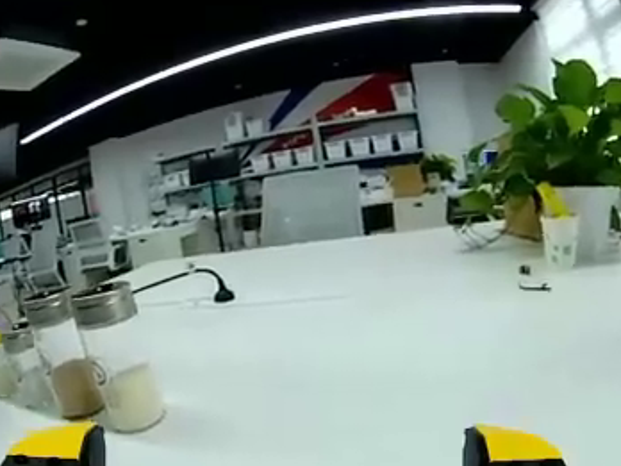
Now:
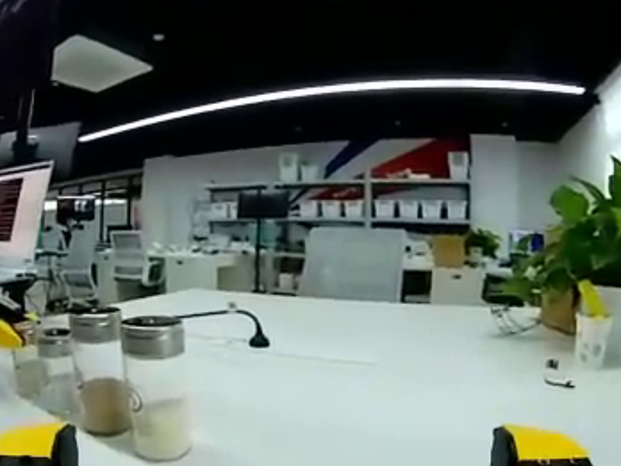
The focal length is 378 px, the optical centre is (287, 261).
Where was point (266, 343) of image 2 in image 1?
[231, 296]
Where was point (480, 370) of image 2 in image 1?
[451, 286]
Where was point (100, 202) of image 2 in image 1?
[54, 199]
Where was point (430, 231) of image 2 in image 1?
[384, 164]
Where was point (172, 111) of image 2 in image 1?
[108, 93]
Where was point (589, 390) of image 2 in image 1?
[566, 290]
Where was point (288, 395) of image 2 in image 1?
[257, 342]
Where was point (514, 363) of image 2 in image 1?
[485, 275]
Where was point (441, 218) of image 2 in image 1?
[394, 150]
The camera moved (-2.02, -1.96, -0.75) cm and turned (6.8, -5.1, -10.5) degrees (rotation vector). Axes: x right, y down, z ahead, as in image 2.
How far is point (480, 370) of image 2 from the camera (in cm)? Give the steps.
In image 1: (451, 286)
Lens distortion: too large to triangulate
Depth by eye ≈ 51.3 cm
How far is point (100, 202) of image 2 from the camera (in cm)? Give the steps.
In image 1: (54, 199)
Lens distortion: too large to triangulate
Depth by eye ≈ 541.7 cm
